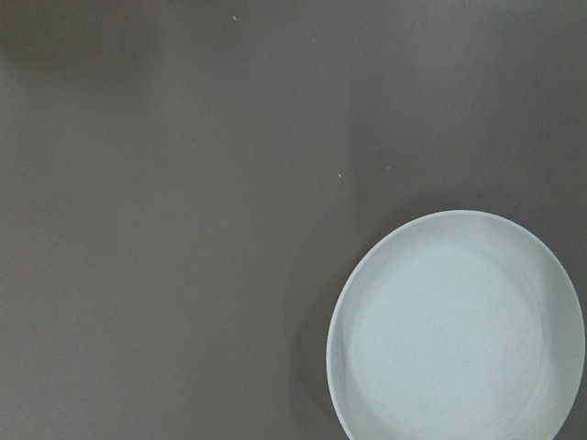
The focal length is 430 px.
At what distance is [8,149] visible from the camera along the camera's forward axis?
278 millimetres

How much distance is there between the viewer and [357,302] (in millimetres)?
314

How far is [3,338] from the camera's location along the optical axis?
0.275 m

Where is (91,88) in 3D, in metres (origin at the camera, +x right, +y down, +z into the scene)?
(-0.137, -0.091, 0.289)

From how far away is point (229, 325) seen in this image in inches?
11.82

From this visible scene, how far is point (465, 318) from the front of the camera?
0.333 m

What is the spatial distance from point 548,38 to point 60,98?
38.0 cm

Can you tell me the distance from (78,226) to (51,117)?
0.075 metres

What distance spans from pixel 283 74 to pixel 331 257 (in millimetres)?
138

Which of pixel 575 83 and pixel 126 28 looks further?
pixel 575 83

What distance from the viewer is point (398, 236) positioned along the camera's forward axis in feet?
1.006

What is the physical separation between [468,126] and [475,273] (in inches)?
4.56

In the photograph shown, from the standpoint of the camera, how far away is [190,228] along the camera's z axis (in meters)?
0.297

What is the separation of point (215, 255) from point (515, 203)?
0.240 m

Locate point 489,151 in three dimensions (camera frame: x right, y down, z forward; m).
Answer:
(0.156, -0.057, 0.340)

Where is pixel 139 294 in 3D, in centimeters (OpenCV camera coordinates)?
(-10.5, 4.9, 29.0)

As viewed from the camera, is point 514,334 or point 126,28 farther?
point 514,334

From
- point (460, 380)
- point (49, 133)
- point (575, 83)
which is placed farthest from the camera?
point (575, 83)

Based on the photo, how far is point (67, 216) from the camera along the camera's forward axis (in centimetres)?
28.4

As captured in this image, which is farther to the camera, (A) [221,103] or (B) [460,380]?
(B) [460,380]

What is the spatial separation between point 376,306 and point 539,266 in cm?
13.3

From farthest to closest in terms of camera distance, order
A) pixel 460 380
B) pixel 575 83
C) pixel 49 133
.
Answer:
pixel 575 83, pixel 460 380, pixel 49 133

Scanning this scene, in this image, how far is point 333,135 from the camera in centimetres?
31.7
